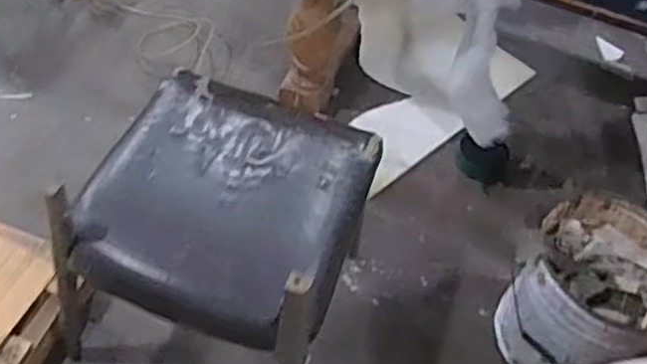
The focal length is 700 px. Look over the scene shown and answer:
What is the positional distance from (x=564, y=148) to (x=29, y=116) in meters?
1.504

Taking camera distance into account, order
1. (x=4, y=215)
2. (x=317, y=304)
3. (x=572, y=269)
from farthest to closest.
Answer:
(x=4, y=215), (x=572, y=269), (x=317, y=304)

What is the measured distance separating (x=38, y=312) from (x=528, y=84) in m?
1.512

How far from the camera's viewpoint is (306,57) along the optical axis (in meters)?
1.830

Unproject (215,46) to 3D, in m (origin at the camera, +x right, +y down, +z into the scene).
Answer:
(-0.338, -0.425, 2.116)

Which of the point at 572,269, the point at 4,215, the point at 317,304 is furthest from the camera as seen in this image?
the point at 4,215

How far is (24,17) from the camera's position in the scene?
2029 mm

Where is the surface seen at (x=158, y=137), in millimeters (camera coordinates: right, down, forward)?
(-300, -84, 1252)

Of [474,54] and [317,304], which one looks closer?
[317,304]

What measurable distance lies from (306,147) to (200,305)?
0.340 metres

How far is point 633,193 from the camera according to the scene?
6.300 feet

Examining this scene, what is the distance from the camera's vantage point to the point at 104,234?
1134 mm

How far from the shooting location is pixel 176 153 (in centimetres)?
122.2

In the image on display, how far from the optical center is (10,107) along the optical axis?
185.6 cm

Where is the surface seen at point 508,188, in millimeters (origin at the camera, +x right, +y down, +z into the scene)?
(467, 9, 1809)

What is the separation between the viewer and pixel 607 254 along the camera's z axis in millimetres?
1463

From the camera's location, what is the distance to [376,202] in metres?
1.785

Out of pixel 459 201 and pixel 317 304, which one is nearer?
pixel 317 304

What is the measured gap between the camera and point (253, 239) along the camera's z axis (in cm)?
118.5

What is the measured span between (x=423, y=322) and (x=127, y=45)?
1120mm

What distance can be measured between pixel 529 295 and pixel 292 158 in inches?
23.02

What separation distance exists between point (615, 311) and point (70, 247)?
0.983m
